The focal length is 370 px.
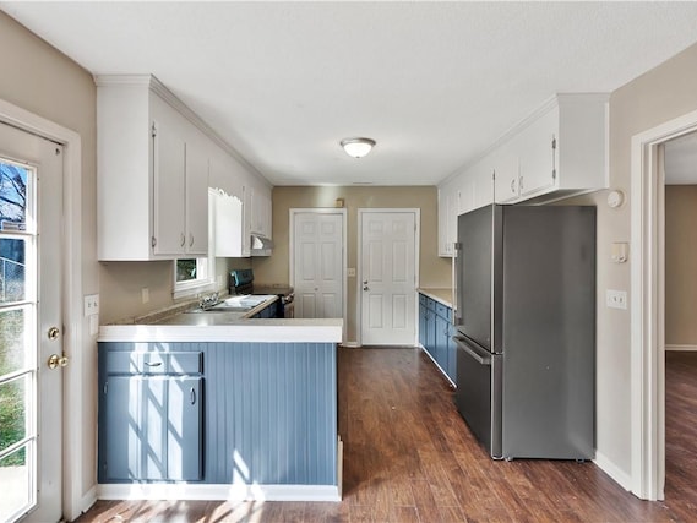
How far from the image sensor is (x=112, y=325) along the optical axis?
208 centimetres

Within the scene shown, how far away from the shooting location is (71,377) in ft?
6.12

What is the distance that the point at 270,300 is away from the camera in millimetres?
3849

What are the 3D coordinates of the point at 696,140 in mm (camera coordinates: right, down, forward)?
(3022, -1056, 3353)

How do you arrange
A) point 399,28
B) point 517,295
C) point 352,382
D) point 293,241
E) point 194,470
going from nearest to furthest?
point 399,28
point 194,470
point 517,295
point 352,382
point 293,241

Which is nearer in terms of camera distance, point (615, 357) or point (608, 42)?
point (608, 42)

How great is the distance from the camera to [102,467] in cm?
202

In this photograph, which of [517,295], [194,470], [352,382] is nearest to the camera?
[194,470]

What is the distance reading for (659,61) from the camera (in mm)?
1987

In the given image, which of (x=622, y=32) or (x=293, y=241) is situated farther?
(x=293, y=241)

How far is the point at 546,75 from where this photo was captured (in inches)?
82.3

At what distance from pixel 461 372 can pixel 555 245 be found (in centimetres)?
127

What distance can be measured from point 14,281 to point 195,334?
84 centimetres

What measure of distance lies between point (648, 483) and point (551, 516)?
2.08ft

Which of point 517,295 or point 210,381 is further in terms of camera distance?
point 517,295

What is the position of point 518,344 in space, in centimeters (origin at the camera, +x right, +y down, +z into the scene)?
(112, 55, 250)

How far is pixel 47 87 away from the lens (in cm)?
169

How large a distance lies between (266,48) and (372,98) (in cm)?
80

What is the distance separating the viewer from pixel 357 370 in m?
4.36

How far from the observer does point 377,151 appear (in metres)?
3.57

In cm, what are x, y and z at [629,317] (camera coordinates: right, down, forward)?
(164, 33, 224)

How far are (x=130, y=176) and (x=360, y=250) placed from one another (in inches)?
144

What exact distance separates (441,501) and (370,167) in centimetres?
324
